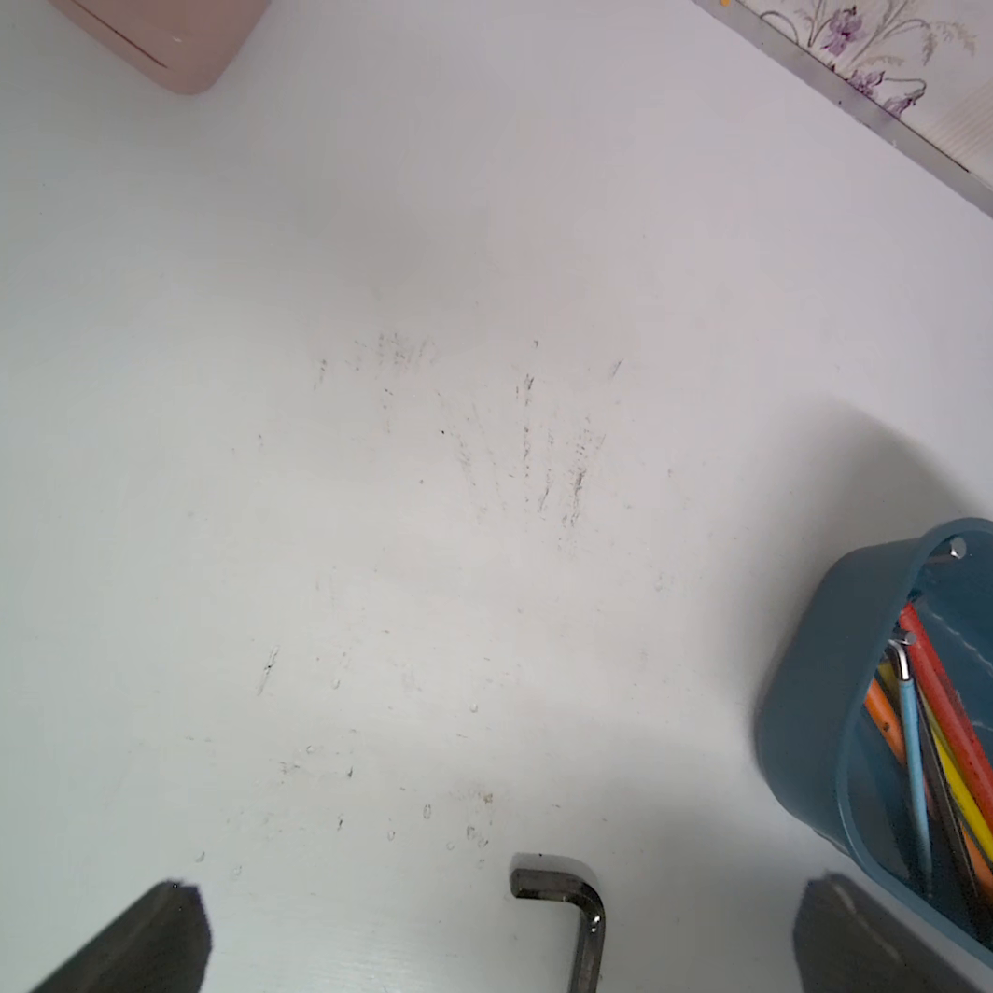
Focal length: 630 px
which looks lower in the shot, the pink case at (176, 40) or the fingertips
The fingertips.
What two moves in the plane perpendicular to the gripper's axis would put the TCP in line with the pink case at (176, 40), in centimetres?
Left by 12.1 cm and up by 14.1 cm.
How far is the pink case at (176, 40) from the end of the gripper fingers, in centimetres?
About 29.0 cm.
